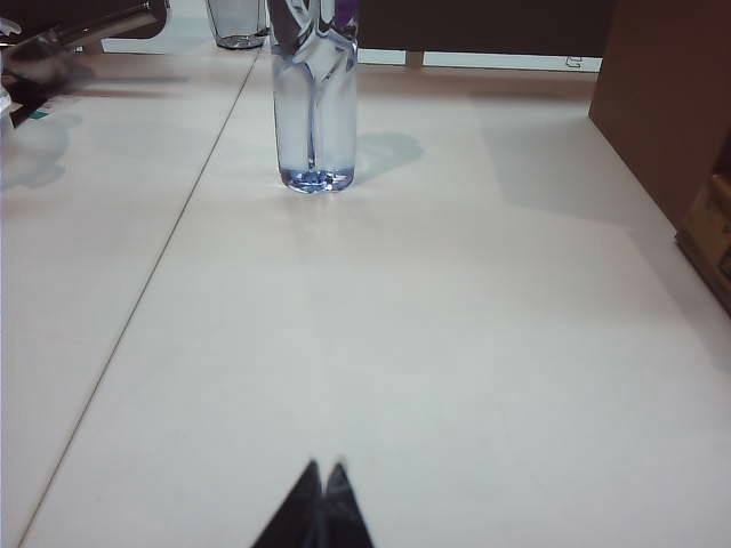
Which one's further back, the spot at pixel column 524, row 272 or the spot at pixel column 128, row 430? -> The spot at pixel column 524, row 272.
Camera distance of the spot at pixel column 79, row 352? -> Somewhere near 27.4 cm.
How far off is the spot at pixel column 422, row 441 from whoever took this picture? -> Maybe 24.0 cm.
Determine whether the spot at pixel column 383, row 212 is positioned at a distance of less than 17 cm from the camera. -> nope
What distance is the spot at pixel column 135, row 301 from the camera at? -> About 30.6 cm.
depth from camera for the spot at pixel column 626, row 494 -> Close to 22.4 cm.
Taking depth into account, what's the distance between the spot at pixel column 383, row 212 and the spot at pixel column 422, row 441? -> About 20.0 cm, straight-line.
